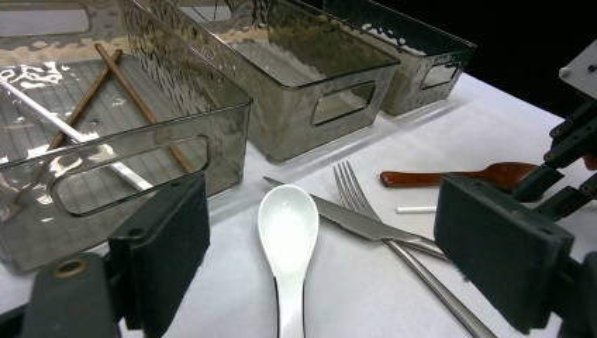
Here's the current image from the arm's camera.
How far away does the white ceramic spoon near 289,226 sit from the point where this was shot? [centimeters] approximately 21.4 cm
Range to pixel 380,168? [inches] approximately 11.7 in
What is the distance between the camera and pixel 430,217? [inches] approximately 10.1 in
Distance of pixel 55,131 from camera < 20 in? yes
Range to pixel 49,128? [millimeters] approximately 253 mm
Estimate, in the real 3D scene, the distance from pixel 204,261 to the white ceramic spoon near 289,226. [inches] approximately 2.4 in
